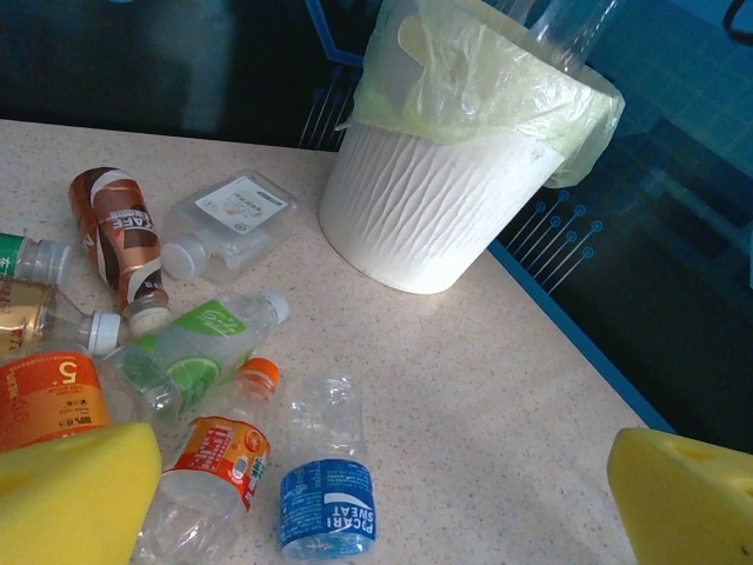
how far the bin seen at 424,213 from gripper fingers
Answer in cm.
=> The bin seen at 424,213 is located 42.1 centimeters from the end effector's fingertips.
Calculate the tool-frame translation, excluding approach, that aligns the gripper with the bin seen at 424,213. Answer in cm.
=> To line the gripper up with the bin seen at 424,213 in its own frame, it should move 4.3 centimeters right and 8.7 centimeters down.
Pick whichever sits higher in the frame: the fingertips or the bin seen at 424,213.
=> In the frame, the bin seen at 424,213 appears higher than the fingertips.
